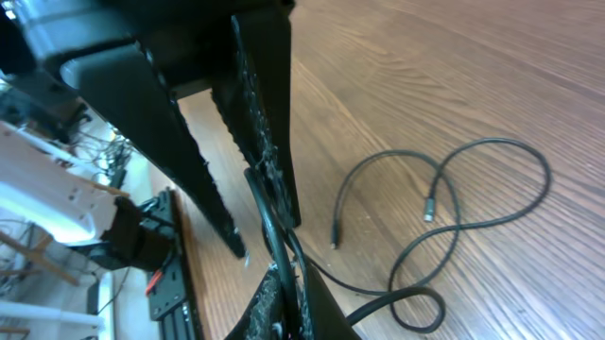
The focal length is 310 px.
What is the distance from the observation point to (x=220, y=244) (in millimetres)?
502

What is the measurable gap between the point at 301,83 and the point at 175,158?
544 millimetres

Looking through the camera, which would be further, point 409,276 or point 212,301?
point 212,301

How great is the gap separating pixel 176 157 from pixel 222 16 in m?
0.048

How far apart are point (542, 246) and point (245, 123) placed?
0.328 m

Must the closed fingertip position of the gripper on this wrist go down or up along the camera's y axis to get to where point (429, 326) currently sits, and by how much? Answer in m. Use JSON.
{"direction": "down", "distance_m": 0.128}

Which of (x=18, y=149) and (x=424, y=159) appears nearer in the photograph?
(x=18, y=149)

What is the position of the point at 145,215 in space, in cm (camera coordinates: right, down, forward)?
(-27.9, 8.5, 55.1)

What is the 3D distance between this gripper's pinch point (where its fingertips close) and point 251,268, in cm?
37.8

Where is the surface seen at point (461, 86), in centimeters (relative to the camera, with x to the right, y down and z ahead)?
(23.3, -11.8, 43.9)

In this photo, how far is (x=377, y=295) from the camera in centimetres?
35.1

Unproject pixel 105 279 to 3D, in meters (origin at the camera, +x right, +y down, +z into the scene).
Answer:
(-1.222, 0.695, 1.913)

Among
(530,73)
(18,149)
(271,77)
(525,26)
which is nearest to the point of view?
(271,77)

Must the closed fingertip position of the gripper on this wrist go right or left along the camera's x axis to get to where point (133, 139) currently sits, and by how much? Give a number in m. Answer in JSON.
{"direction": "left", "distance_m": 0.050}

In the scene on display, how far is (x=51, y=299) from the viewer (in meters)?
2.073

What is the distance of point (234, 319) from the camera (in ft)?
1.379

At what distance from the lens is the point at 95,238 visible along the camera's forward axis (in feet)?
1.237

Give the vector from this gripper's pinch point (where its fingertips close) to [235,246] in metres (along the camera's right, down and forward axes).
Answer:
(-0.024, -0.005, 0.023)

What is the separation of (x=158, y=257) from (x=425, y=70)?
1.687ft

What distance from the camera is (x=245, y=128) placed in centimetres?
13.8

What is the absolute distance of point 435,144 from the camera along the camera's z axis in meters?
0.412

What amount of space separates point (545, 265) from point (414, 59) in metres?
0.353

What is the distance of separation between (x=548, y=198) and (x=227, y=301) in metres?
0.418

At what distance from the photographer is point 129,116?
90 mm

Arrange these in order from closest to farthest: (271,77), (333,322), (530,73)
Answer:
1. (333,322)
2. (271,77)
3. (530,73)

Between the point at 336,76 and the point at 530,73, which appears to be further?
the point at 336,76

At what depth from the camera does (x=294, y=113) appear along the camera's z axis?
1.894 ft
